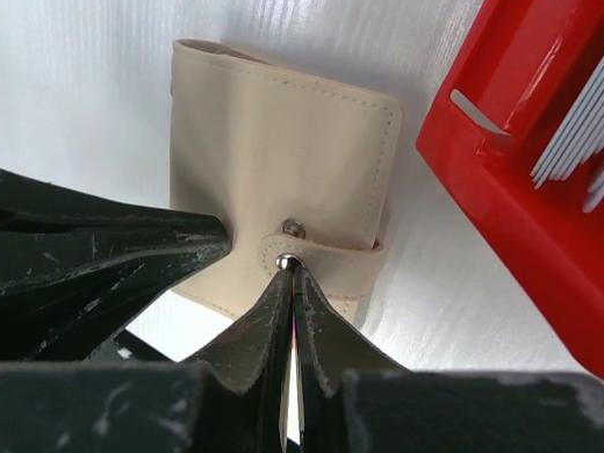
Find the distance between the spot at (247,236) and the camera. Use a full sentence. The spot at (247,236) appears at a camera distance of 16.5 cm.
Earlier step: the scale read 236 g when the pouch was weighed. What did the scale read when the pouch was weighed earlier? The scale read 236 g.
Which is closest to the camera between the strap at (335,250) and the spot at (9,41)? Use a full sentence. Comparing the strap at (335,250) with the spot at (9,41), the nearer to the camera is the strap at (335,250).
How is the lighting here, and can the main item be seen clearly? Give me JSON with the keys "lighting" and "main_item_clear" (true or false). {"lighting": "bright enough to see the scene well", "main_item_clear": true}
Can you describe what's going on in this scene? Black gripper fingers reach over a beige, stitched pouch or wallet-like item lying on a pale surface, close to a flap with a shiny metal snap. To the right is part of a bright red container or rack with thin, light-coloured bars or slats.
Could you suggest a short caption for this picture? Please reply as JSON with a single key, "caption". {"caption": "Black gripper fingers over a beige stitched pouch beside a red container"}
In this image, is the red tray at (515,201) over 3 cm away from the camera? True or false? True
